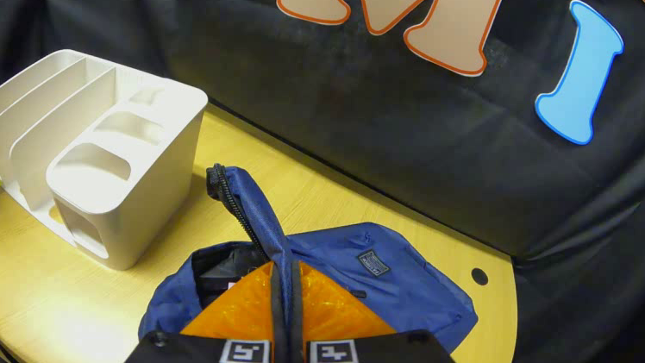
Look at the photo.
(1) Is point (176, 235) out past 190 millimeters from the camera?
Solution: yes
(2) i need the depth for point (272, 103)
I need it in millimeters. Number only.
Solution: 549
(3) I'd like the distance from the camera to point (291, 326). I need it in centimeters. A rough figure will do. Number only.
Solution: 9
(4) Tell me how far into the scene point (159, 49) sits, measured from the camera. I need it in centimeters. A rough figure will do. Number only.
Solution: 52
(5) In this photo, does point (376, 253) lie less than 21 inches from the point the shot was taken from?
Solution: yes
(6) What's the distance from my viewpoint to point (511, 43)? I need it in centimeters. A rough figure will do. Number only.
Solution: 31
